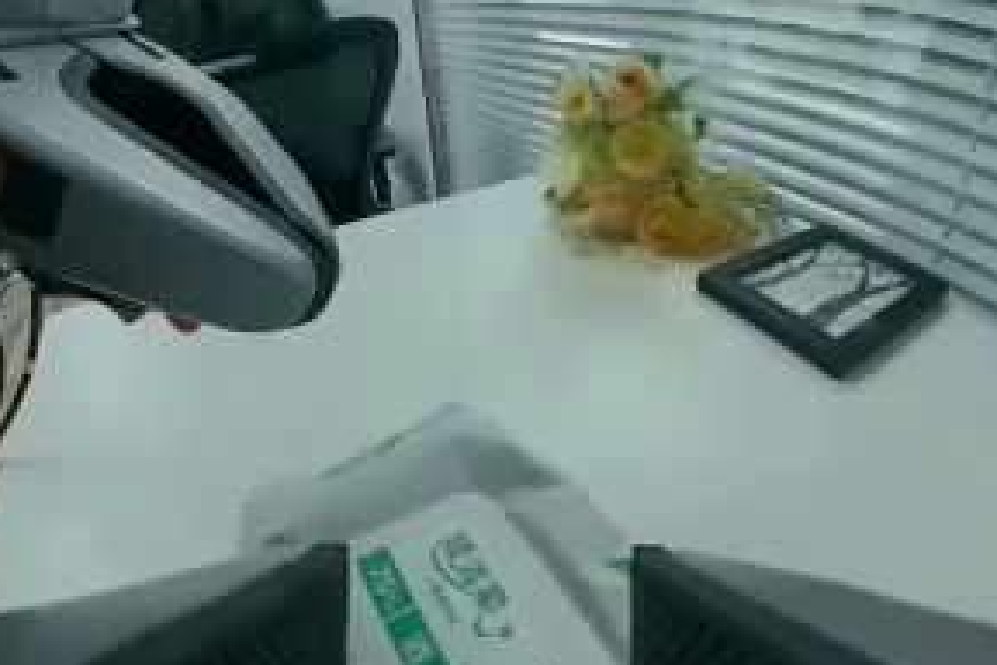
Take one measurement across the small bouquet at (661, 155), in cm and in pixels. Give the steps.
Physical size ≈ 13.3 cm
Edge pixels: (652, 252), (668, 83)
Apparent size = sqrt((668 - 652)^2 + (252 - 83)^2) = 170 px
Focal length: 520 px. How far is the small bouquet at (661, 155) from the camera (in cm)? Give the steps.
Depth = focal length * physical size / apparent size = 520 * 13.3 / 170 = 40.7 cm
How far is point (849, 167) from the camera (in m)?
0.401
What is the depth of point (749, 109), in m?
0.473
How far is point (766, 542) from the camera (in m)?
0.192
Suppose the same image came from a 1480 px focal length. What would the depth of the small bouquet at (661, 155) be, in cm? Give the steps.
Depth = focal length * physical size / apparent size = 1480 * 13.3 / 170 = 115.8 cm
